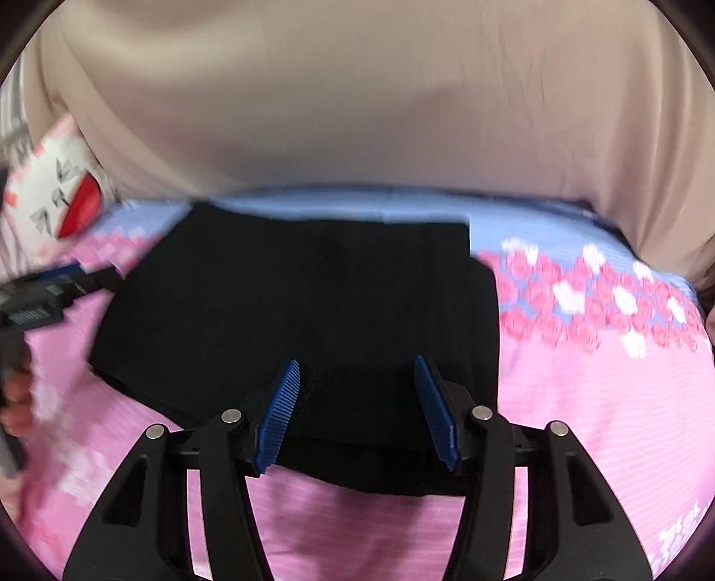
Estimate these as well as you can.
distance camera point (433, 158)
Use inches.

about 9.3 inches

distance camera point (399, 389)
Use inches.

about 5.1 inches

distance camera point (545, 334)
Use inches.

about 6.7 inches

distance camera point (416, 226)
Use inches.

about 8.2 inches

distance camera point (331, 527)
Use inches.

about 3.7 inches

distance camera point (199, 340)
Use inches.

about 6.3 inches

